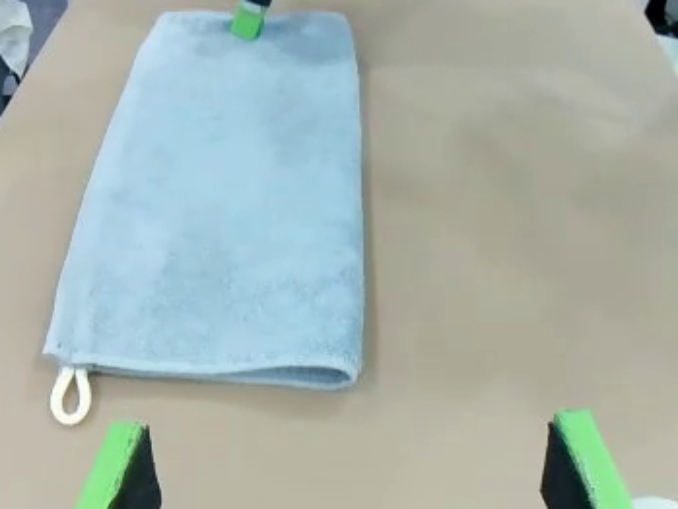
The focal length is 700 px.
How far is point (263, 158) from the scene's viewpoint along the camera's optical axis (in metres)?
0.48

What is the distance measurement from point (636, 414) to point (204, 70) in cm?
40.2

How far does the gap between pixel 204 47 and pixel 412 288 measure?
0.27m

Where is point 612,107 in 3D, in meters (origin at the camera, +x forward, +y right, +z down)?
(0.597, 0.248, -0.132)

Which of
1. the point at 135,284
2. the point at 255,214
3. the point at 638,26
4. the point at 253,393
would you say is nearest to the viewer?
the point at 253,393

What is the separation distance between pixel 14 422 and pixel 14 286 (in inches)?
3.55

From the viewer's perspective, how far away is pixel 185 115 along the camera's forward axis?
1.649 feet

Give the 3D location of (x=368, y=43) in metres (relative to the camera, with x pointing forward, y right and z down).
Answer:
(0.598, 0.025, -0.184)

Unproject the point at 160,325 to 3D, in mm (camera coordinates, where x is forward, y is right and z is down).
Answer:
(388, -101, 40)

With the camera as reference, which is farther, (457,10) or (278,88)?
(457,10)

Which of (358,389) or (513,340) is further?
(513,340)

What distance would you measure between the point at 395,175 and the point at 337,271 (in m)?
0.10

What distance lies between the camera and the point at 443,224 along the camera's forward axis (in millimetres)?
471

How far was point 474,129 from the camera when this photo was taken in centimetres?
54.1

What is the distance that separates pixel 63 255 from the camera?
16.17 inches

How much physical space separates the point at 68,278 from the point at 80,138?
0.13 m

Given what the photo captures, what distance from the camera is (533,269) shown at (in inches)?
18.01

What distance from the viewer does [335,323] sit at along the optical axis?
0.41 metres

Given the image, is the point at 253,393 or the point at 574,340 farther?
the point at 574,340

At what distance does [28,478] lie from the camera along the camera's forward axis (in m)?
0.32

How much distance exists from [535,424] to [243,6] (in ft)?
1.20

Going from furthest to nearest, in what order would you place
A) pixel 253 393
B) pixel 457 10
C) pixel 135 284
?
pixel 457 10 → pixel 135 284 → pixel 253 393

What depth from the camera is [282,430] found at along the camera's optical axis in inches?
14.21
